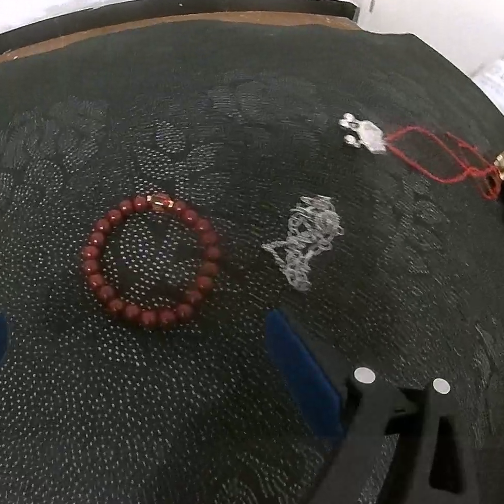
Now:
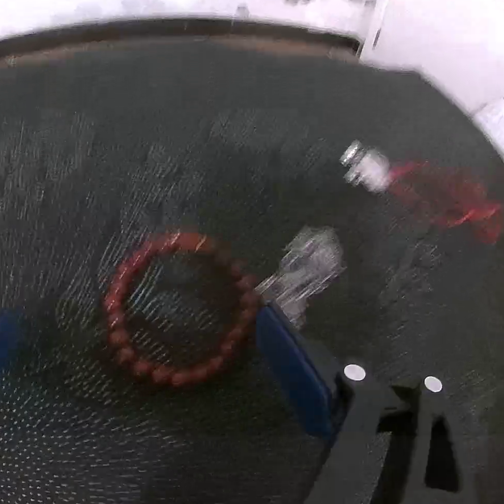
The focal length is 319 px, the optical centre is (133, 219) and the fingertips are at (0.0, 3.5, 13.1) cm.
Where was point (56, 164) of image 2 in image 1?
[72, 150]
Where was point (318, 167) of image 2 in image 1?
[317, 133]
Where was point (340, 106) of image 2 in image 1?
[337, 73]
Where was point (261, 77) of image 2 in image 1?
[258, 51]
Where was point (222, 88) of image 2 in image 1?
[222, 65]
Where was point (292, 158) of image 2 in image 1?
[291, 126]
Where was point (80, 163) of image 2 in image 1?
[95, 147]
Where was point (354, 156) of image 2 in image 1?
[352, 120]
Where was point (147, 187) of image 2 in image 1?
[159, 164]
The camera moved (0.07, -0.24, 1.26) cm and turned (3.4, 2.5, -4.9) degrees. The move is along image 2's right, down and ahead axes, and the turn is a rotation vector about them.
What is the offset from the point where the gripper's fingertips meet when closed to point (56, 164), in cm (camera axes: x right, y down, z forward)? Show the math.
In image 1: (72, 150)
Lens distortion: small
Without the rotation = (72, 150) rotated by (-3.4, -2.5, 4.9) degrees = (64, 164)
Shift in x = 64 − 56 = 8 px, too small to triangulate
Estimated depth ≈ 18.3 cm
Right of the camera ≈ -4.6 cm
Down from the camera ≈ -3.2 cm
From the fingertips = (right, down, depth) − fingertips = (-4.6, -3.2, 18.3) − (0.0, 3.5, 13.1) = (-4.6, -6.7, 5.2) cm
Would the fingertips close on that exact spot? no
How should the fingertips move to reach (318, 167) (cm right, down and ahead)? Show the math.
In image 1: (317, 133)
Lens distortion: too large to triangulate
Estimated depth ≈ 17.6 cm
Right of the camera ≈ 11.8 cm
Down from the camera ≈ -3.3 cm
From the fingertips = (right, down, depth) − fingertips = (11.8, -3.3, 17.6) − (0.0, 3.5, 13.1) = (11.8, -6.8, 4.5) cm
Would the fingertips close on that exact spot? no
